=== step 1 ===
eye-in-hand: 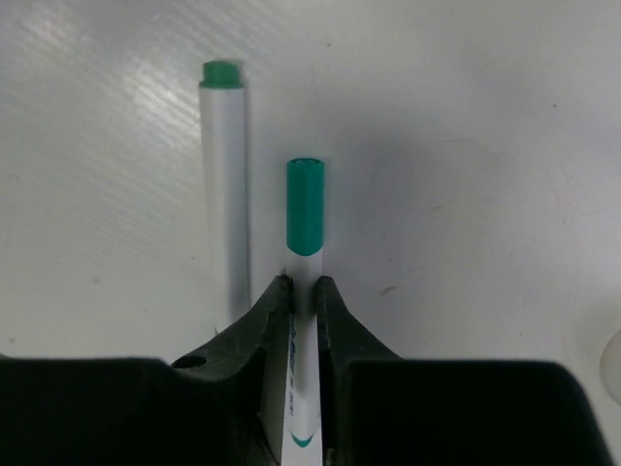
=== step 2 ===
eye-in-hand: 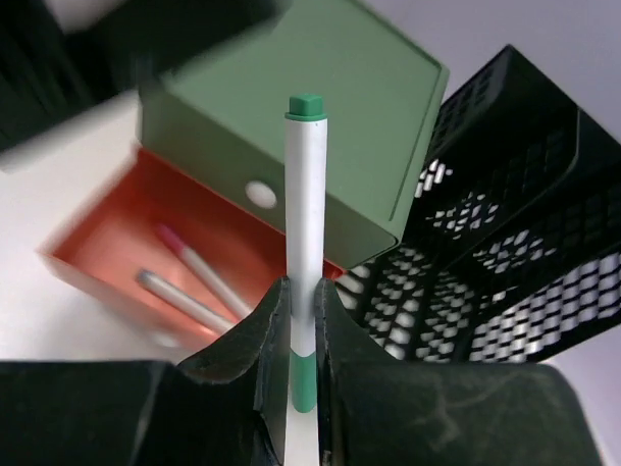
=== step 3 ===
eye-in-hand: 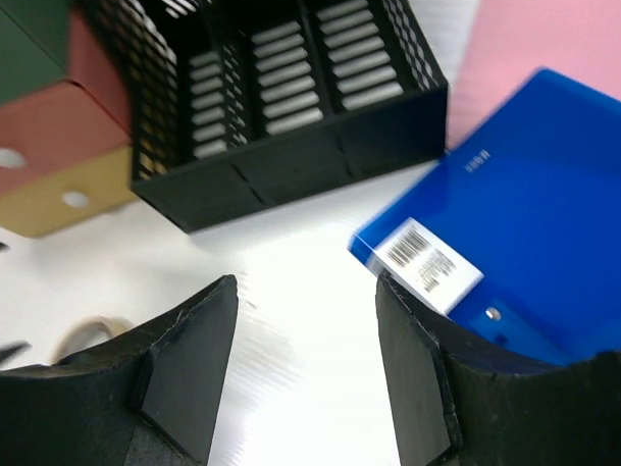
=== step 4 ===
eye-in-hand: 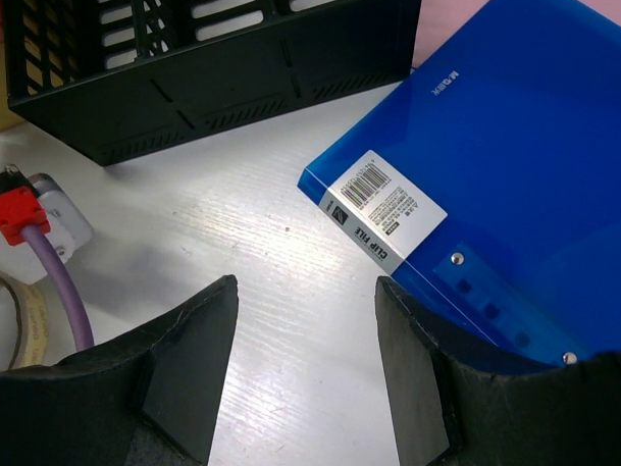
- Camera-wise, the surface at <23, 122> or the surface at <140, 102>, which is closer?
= surface at <140, 102>
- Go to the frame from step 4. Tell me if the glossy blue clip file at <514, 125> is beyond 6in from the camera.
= Yep
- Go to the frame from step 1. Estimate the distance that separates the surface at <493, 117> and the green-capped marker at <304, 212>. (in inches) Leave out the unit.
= 2.7
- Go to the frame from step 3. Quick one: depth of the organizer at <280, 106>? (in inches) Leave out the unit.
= 16.6
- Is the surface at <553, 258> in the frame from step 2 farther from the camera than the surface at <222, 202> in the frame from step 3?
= Yep
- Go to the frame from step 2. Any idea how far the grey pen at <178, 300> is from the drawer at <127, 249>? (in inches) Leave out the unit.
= 2.3
